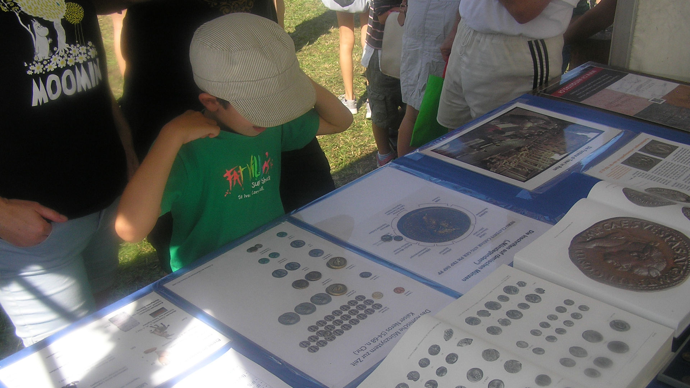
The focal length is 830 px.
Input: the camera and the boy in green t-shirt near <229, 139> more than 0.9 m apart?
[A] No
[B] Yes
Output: [B]
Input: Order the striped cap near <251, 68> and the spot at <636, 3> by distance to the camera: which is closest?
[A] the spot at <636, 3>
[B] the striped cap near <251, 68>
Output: [B]
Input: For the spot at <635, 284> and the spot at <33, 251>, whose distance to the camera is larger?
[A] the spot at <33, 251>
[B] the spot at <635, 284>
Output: [A]
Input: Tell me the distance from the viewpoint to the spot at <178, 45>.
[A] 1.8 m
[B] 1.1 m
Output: [A]
